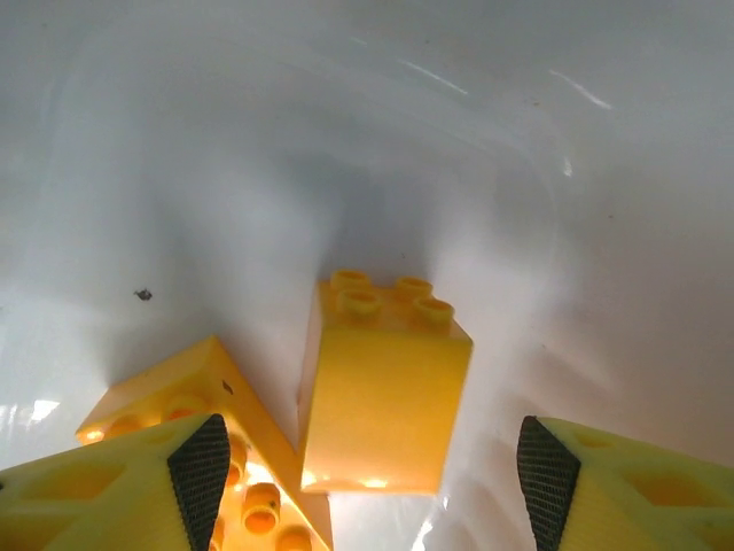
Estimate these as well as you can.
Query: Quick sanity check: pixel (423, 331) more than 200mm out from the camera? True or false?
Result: False
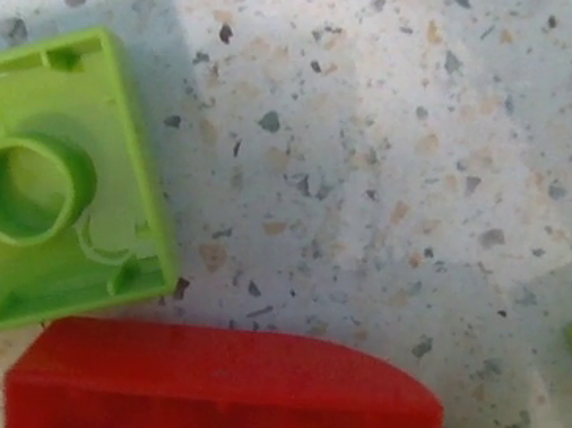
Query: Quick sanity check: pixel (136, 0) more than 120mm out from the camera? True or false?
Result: False
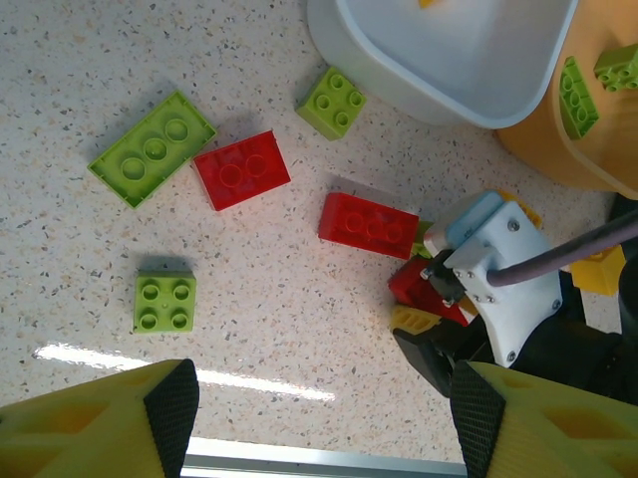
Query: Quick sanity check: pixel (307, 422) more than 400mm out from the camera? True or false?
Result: False
